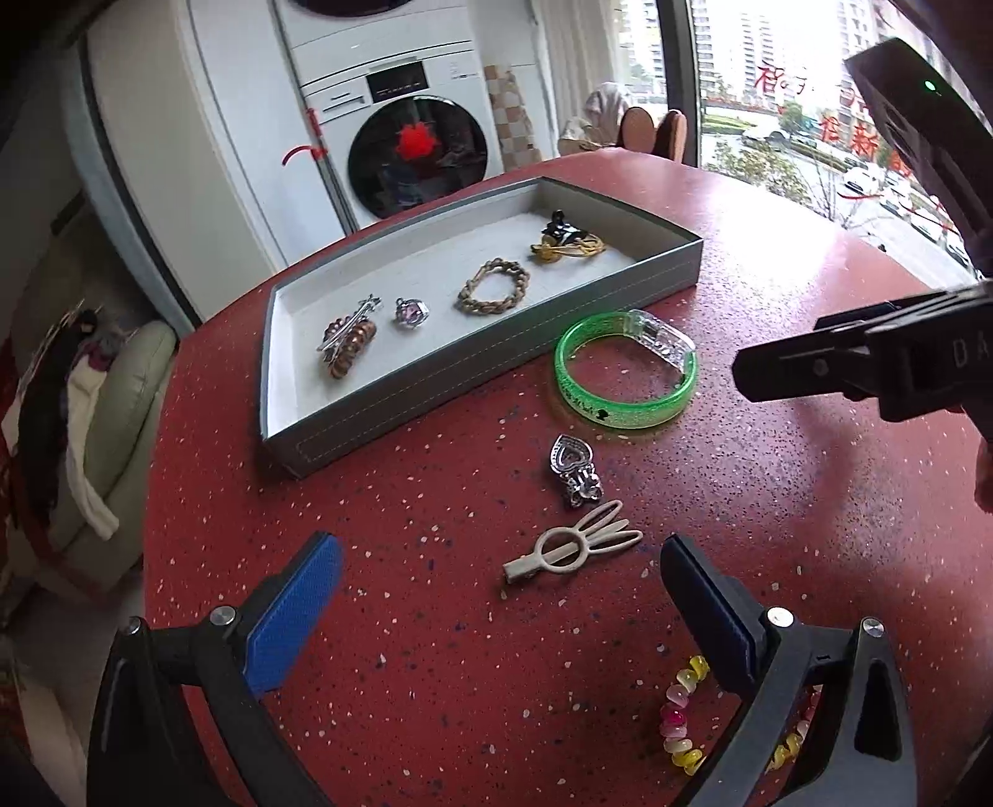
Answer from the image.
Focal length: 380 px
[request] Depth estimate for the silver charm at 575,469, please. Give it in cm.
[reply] 15.8
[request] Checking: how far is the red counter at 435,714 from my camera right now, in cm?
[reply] 11.0
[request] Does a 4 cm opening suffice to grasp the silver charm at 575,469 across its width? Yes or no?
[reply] yes
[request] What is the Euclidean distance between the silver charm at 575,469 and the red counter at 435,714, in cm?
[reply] 11.4
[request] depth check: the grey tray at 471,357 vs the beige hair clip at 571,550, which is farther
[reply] grey tray
